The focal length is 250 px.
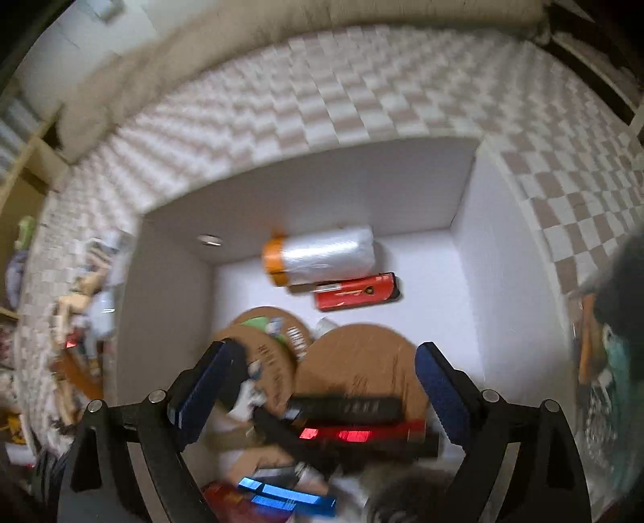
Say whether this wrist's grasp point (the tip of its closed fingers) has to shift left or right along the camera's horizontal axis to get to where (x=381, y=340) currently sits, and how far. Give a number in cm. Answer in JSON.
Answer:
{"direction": "right", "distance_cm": 4.0}

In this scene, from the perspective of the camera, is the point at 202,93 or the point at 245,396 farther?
the point at 202,93

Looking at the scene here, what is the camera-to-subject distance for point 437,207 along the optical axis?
200 mm

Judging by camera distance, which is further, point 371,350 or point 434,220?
point 434,220

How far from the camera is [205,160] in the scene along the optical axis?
13.23 inches

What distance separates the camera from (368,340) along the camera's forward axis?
6.89 inches

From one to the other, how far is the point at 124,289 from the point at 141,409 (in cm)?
13.5

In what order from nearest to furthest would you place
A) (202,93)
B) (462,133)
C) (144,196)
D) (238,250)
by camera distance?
(462,133), (238,250), (144,196), (202,93)

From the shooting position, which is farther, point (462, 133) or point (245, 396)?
point (245, 396)

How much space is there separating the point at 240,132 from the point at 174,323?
31.2 cm

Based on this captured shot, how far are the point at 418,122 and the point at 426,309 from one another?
25.1 cm

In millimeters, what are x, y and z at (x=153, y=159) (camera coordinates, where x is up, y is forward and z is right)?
(253, 399, -369)

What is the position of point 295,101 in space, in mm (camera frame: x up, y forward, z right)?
(296, 343, -50)

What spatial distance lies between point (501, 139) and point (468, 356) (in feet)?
0.948

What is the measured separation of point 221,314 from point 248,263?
60mm

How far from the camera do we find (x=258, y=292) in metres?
0.239

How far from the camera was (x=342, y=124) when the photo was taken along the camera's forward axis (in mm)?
296

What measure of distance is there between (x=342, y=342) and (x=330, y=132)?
0.878 ft

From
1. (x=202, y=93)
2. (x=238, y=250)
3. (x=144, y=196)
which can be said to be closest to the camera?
(x=238, y=250)

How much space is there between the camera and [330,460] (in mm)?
140

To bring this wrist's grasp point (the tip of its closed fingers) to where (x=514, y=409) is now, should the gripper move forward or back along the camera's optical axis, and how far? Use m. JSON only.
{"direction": "back", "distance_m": 0.073}

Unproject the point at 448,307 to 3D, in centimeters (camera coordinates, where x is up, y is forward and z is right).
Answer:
(-2.7, 19.3, 10.6)

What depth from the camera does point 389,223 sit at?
217 millimetres

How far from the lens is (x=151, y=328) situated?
0.167m

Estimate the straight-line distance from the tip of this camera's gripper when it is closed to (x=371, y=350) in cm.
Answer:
5.7

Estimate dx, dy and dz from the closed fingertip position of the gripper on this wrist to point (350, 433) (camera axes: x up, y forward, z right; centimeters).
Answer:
(-6.9, 1.4, 1.6)

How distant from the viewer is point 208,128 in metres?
0.370
